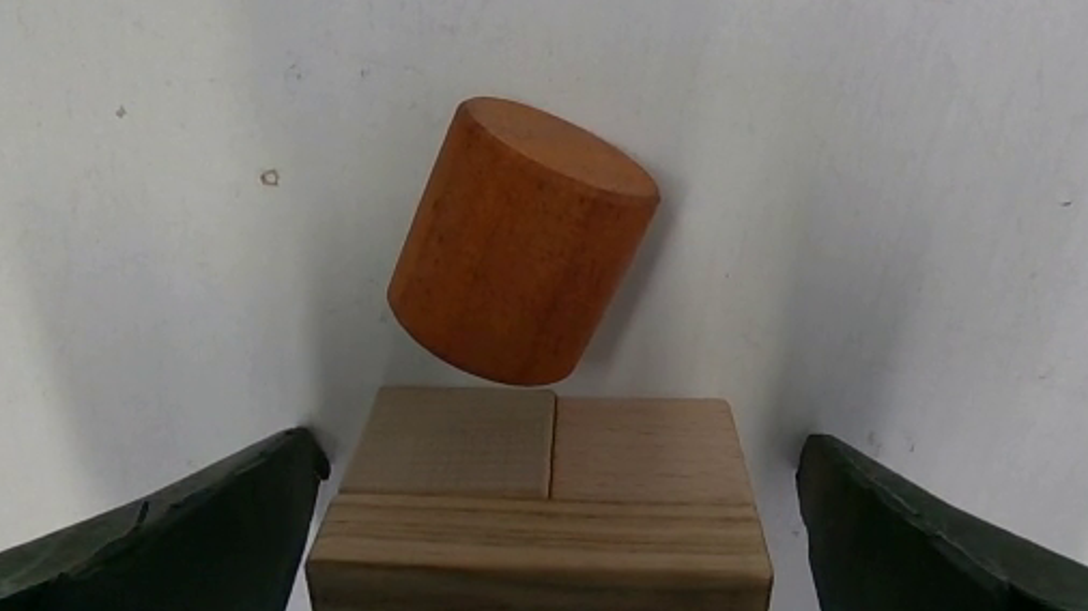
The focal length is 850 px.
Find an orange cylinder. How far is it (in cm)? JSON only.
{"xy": [532, 218], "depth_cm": 10.2}
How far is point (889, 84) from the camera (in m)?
0.120
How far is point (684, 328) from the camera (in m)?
0.139
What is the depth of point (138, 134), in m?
0.124
